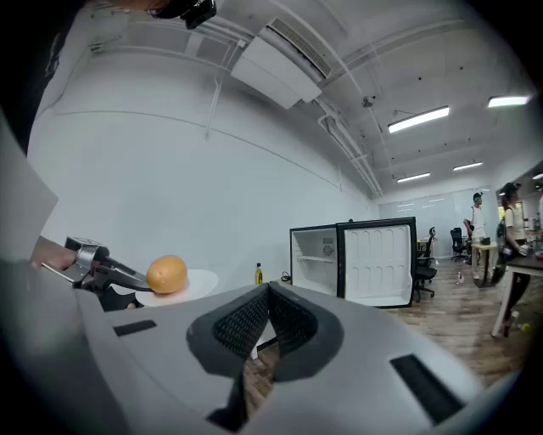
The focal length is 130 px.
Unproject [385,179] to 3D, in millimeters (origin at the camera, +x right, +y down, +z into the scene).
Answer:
(3992, -1338, 3537)

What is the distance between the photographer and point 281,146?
4.633ft

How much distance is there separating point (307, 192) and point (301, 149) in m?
0.655

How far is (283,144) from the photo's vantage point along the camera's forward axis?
1.447m

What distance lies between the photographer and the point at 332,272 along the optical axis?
807mm

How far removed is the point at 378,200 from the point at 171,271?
571.4 centimetres

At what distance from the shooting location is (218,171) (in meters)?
0.923

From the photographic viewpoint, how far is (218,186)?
2.996ft

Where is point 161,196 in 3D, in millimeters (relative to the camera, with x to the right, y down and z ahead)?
(-700, -134, 660)

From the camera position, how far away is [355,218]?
278.4 centimetres

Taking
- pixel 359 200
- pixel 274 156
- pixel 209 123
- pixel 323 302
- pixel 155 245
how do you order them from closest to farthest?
pixel 323 302, pixel 155 245, pixel 209 123, pixel 274 156, pixel 359 200

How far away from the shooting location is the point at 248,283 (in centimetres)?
95.8

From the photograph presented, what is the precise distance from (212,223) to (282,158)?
1.060 meters

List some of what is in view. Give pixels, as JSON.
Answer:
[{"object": "plate", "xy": [194, 283]}]

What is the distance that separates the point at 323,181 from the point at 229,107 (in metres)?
1.645

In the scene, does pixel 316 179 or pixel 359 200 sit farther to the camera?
pixel 359 200

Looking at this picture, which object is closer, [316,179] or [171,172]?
[171,172]

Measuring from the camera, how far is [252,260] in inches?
39.88
